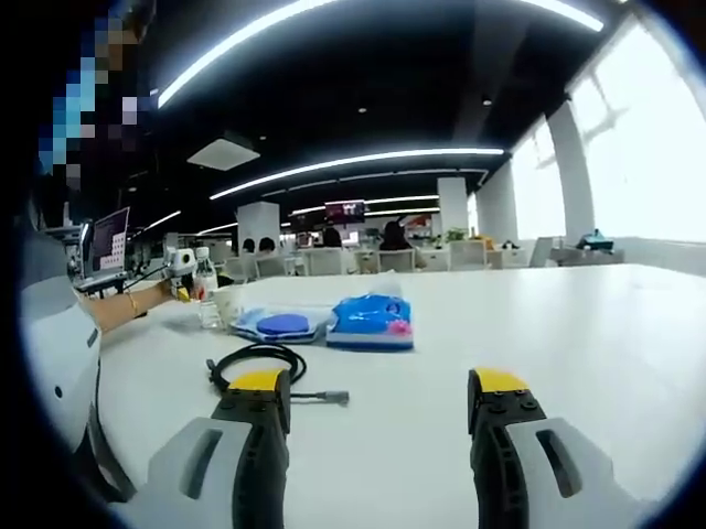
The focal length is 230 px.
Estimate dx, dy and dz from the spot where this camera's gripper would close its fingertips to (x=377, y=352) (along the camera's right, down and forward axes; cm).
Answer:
(-0.7, 6.3, 19.2)

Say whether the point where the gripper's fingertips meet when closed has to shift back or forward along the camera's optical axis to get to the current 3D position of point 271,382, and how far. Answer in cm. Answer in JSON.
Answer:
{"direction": "back", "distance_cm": 4.3}

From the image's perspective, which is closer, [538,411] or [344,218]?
[538,411]

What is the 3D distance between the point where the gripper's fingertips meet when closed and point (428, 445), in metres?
0.086

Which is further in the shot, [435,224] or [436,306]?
[435,224]

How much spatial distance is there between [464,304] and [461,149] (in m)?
4.200

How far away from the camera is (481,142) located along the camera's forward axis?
11.656 feet

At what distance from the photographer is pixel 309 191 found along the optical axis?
17.181ft

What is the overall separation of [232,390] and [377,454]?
0.123 metres

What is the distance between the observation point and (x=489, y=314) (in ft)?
1.417

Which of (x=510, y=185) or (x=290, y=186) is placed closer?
(x=510, y=185)

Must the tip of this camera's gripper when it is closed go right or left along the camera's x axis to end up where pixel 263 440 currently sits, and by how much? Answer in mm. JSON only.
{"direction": "left", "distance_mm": 44}

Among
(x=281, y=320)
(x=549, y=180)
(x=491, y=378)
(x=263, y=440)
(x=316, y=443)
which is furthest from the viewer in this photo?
(x=549, y=180)

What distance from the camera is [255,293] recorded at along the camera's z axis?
801 mm

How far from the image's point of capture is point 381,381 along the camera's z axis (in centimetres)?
24.1

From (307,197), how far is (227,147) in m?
2.572

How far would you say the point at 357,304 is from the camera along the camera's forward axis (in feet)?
1.164

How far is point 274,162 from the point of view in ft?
13.035

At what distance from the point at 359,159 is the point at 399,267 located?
2.441 meters

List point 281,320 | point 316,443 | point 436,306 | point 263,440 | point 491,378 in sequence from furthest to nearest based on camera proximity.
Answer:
point 436,306
point 281,320
point 316,443
point 491,378
point 263,440

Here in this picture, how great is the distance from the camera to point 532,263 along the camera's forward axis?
2.183m

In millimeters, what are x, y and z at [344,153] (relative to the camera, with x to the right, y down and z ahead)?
(-570, -2194, 4057)

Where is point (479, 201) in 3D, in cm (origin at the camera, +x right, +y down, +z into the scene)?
(293.3, -191.4, 595.4)

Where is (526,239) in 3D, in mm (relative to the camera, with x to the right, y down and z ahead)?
(2742, -533, 3588)

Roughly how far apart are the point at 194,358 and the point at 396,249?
251.9 cm

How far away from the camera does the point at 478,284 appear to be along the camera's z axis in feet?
2.455

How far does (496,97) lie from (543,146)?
1047mm
